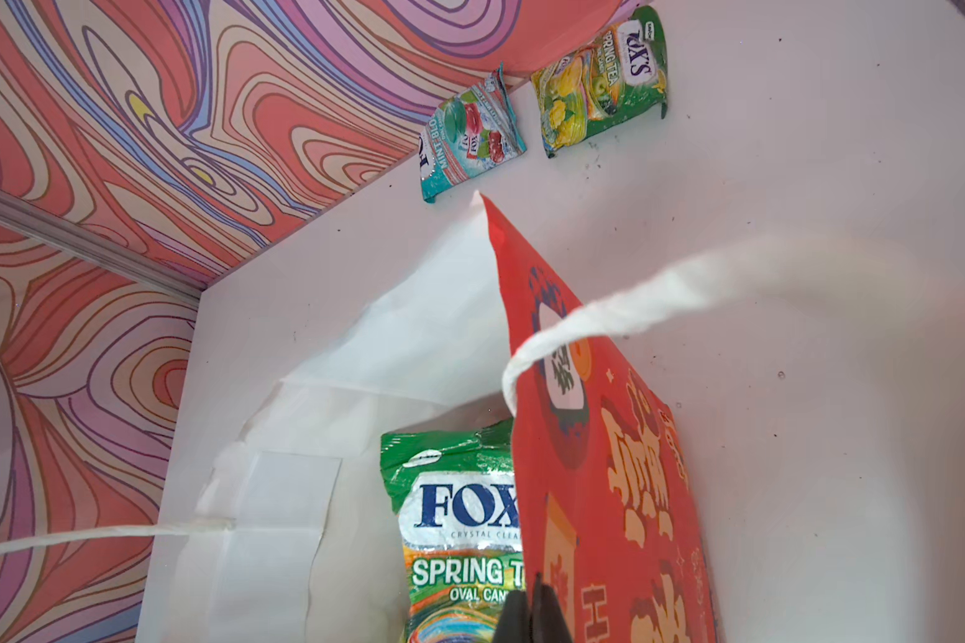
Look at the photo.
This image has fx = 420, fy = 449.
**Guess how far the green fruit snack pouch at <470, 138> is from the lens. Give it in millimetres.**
529 millimetres

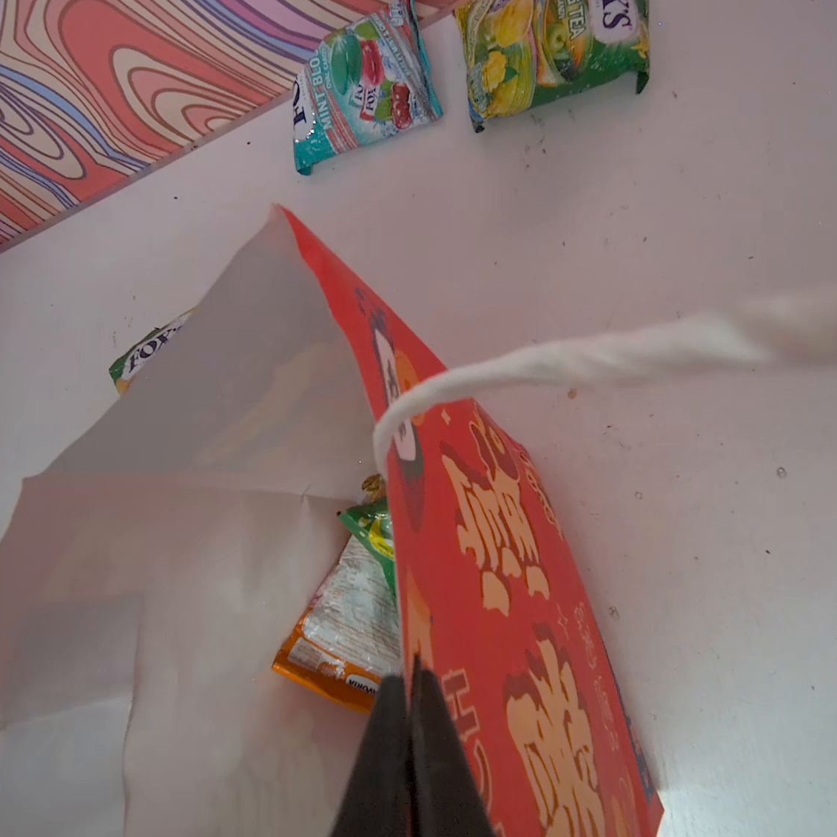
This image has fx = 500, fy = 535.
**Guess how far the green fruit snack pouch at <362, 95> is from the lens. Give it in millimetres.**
462 millimetres

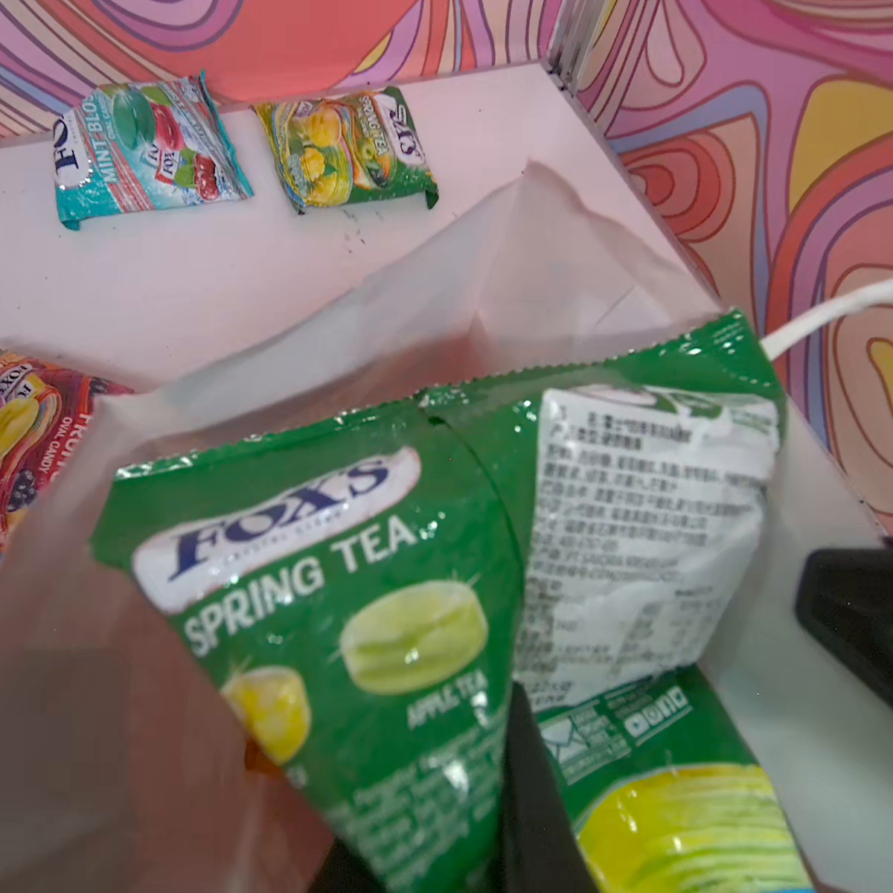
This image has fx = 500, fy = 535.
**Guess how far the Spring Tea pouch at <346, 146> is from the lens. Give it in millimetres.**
446 millimetres

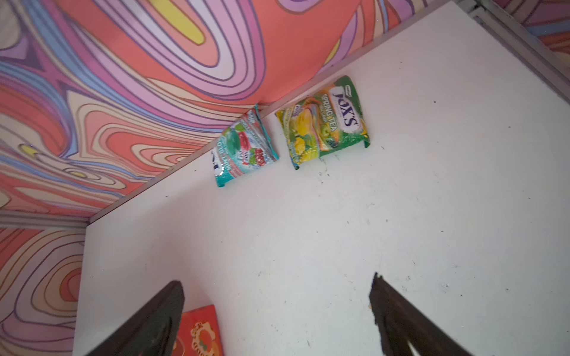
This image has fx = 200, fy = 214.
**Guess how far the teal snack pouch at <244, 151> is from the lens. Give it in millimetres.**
419 millimetres

